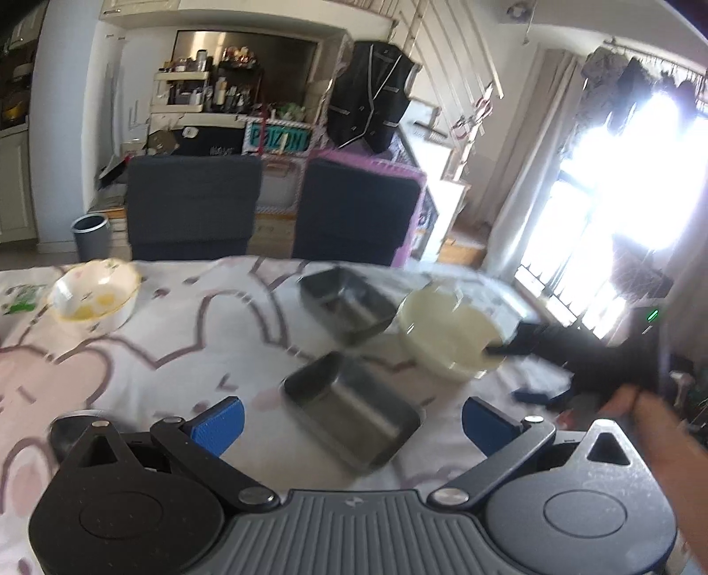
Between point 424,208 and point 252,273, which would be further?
point 424,208

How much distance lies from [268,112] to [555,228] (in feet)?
8.321

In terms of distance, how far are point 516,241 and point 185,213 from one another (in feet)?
8.755

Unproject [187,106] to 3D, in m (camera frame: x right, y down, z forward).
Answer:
(-0.967, -1.276, 1.454)

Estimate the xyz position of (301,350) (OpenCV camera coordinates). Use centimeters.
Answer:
(-7.0, 3.6, 44.5)

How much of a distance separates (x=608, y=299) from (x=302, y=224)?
91.39 inches

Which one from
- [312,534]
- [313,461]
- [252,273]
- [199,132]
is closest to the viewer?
[312,534]

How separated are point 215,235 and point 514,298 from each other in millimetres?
2506

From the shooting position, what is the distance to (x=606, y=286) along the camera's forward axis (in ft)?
6.621

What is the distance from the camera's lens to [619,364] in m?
0.197

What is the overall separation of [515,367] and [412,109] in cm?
189.0

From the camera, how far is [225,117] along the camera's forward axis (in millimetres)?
1554

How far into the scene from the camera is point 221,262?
550mm

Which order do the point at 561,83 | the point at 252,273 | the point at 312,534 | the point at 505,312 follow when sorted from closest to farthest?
the point at 312,534
the point at 252,273
the point at 505,312
the point at 561,83

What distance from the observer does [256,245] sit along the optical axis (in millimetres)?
2103

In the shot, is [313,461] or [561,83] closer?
[313,461]

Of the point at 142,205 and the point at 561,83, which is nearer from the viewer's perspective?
the point at 142,205

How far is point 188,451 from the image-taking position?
2.92 inches

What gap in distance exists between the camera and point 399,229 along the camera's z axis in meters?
1.116

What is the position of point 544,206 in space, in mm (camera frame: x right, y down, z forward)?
(1699, -1030, 2431)

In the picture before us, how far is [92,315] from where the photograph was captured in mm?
373

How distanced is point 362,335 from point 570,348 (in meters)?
0.285

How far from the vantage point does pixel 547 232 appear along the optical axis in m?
2.595
